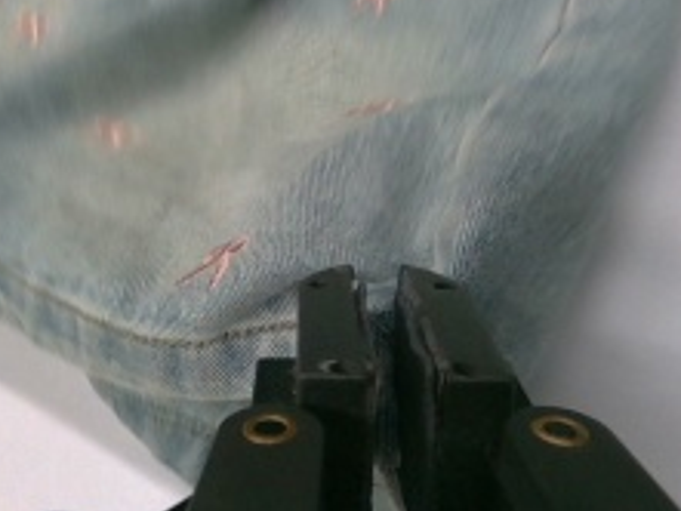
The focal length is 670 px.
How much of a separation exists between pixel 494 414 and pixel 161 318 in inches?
4.83

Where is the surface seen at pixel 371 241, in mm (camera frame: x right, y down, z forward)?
(8, -3, 170)

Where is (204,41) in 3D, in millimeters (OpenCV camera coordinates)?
(-50, -78, 243)

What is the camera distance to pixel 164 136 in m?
0.23

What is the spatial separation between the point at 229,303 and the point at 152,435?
0.152 ft

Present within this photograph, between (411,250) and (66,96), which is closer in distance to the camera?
(411,250)

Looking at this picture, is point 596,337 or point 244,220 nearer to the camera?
point 596,337

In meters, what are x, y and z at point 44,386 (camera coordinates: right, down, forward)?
(-0.097, 0.043, 0.215)

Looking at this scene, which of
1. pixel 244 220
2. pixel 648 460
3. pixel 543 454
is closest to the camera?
pixel 543 454

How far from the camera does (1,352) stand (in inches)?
8.96

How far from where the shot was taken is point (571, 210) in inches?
6.69

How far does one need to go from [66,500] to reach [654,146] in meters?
0.19

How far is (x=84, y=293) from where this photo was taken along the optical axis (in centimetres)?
19.5

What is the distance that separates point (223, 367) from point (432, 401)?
0.10 metres

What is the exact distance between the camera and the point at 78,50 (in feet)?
0.83

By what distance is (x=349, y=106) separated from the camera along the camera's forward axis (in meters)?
0.21

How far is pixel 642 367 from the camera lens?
0.16 m

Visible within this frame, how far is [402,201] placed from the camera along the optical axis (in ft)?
0.57

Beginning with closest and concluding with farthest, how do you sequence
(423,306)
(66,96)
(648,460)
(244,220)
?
1. (423,306)
2. (648,460)
3. (244,220)
4. (66,96)

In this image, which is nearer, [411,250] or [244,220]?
[411,250]

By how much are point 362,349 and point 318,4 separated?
184 millimetres

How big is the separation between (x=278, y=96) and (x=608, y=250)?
0.11 meters

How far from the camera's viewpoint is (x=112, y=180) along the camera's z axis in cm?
22.3
